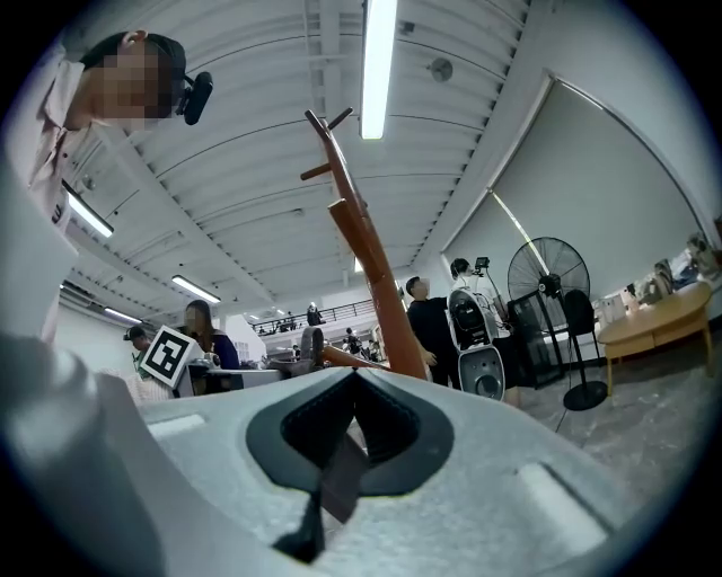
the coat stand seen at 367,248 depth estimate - 0.17 metres
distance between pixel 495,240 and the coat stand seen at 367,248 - 2.91 metres
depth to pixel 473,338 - 1.13 metres
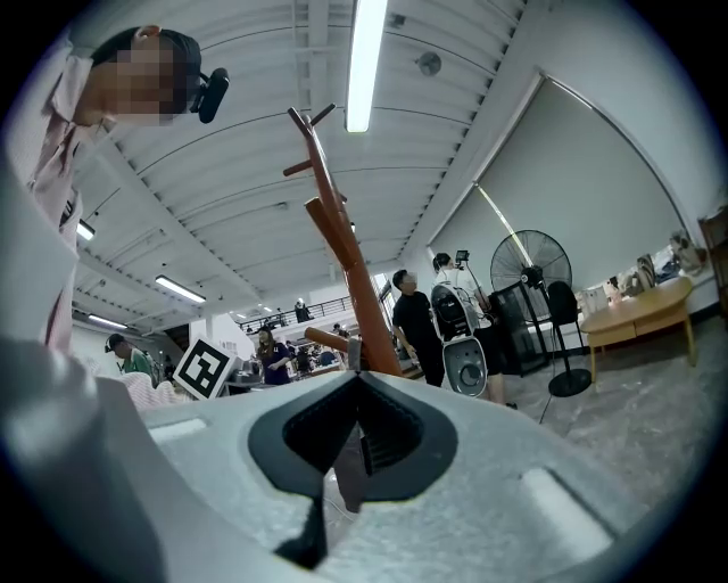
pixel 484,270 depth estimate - 2.44 metres
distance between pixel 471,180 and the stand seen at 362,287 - 2.77 metres
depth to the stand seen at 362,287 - 0.21 metres
